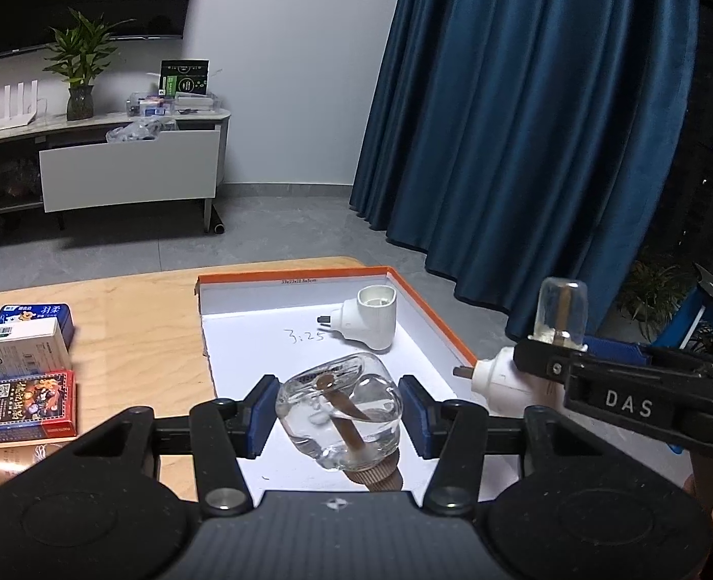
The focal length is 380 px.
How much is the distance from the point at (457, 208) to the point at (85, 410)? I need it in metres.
Straight line: 1.29 m.

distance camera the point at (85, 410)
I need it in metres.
The depth is 0.25 m.

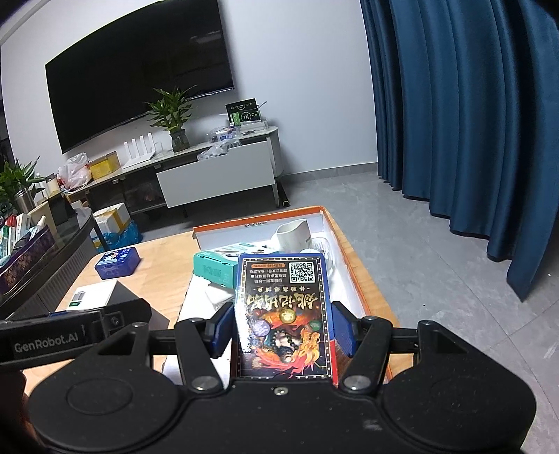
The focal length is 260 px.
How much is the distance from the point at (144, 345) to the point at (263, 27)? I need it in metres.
Straight line: 1.79 m.

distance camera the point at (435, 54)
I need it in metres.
The depth is 0.75 m.

